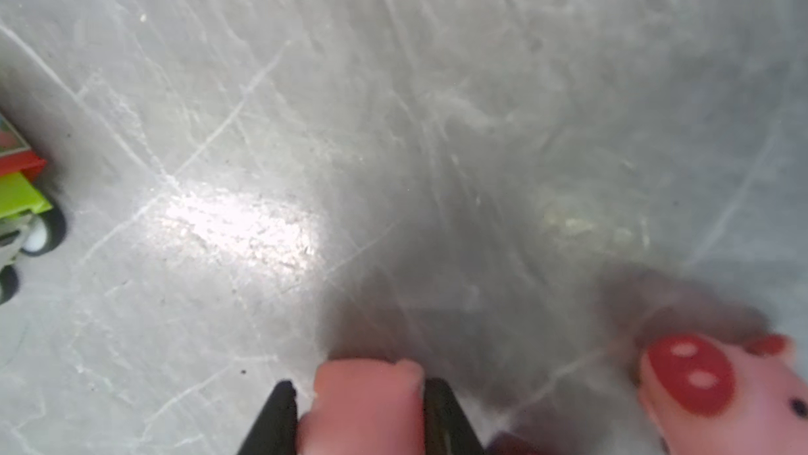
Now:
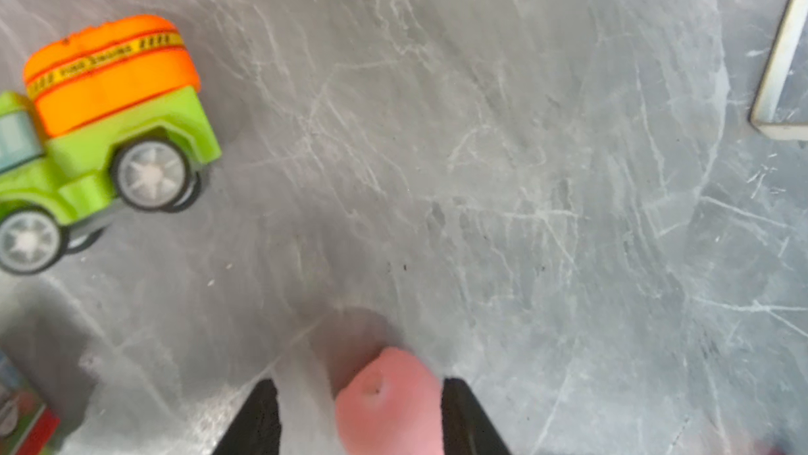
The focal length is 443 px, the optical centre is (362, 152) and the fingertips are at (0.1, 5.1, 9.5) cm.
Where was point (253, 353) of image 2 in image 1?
[210, 100]
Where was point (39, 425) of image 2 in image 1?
[12, 157]
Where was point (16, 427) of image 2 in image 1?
out of view
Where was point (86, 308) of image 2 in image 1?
[41, 56]
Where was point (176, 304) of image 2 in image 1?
[116, 46]
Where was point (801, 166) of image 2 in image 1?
out of view
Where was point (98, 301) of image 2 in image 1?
[47, 48]
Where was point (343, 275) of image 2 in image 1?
out of view
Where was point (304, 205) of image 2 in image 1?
out of view
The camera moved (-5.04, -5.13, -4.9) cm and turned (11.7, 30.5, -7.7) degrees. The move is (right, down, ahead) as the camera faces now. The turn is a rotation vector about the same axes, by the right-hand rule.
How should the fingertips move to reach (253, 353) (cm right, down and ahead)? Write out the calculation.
Match in image 1: (210, 100)
Lens distortion: small
Corrected for the turn = (210, 100) rotated by (-11.7, -30.5, 7.7) degrees = (-144, 141)
Parallax in x = -144 - 253 = -397 px
Pixels from centre = -144 - 362 = -506 px
Depth = (focal length * move right - pixels from centre * move ahead) / parallax = (443 * (-5.04) - (-506) * (-4.9)) / (-397) = (-2232.72 - 2479.4) / (-397) = -4712.12 / (-397) = 11.9 cm
Right of the camera: about -2.9 cm
Down from the camera: about 5.0 cm
Offset = (right, down, depth) - fingertips = (-2.9, 5.0, 11.9) - (0.1, 5.1, 9.5) = (-3.0, -0.1, 2.4) cm
Between the fingers? no
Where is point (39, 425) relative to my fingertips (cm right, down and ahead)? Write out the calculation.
Match in image 1: (12, 157)
Lens distortion: small
Corrected for the turn = (12, 157) rotated by (-11.7, -30.5, 7.7) degrees = (-802, 178)
Parallax in x = -802 - 39 = -841 px
Pixels from centre = -802 - 362 = -1164 px
Depth = (focal length * move right - pixels from centre * move ahead) / parallax = (443 * (-5.04) - (-1164) * (-4.9)) / (-841) = (-2232.72 - 5703.6) / (-841) = -7936.32 / (-841) = 9.4 cm
Right of the camera: about -6.9 cm
Down from the camera: about 5.4 cm
Offset = (right, down, depth) - fingertips = (-6.9, 5.4, 9.4) - (0.1, 5.1, 9.5) = (-7.0, 0.3, -0.1) cm
Between the fingers? no
